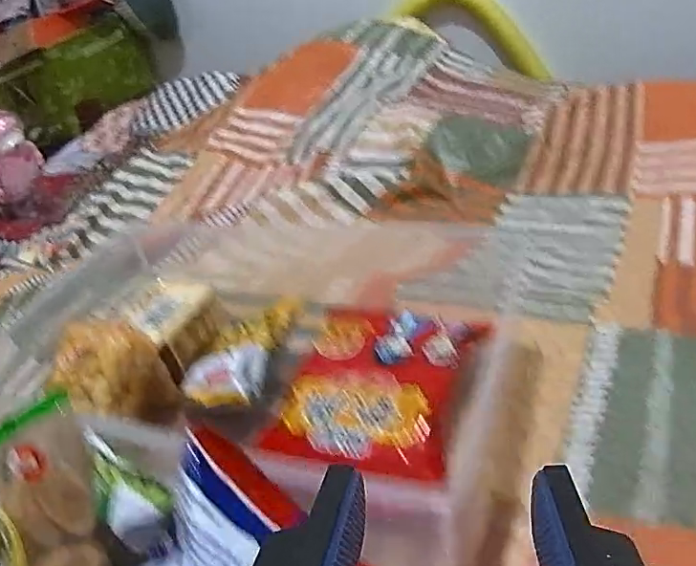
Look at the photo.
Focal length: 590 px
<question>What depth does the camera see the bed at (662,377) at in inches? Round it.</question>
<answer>10 inches</answer>
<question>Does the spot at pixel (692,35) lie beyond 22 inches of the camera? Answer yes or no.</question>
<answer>yes</answer>
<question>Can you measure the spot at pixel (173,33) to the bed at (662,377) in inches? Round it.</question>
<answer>73 inches</answer>
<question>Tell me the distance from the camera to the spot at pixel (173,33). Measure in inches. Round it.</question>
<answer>68 inches</answer>
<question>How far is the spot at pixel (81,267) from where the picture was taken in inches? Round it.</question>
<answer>17 inches</answer>
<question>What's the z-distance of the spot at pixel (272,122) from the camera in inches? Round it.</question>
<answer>30 inches</answer>
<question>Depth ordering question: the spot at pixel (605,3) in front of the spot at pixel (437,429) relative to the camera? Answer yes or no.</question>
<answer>no</answer>
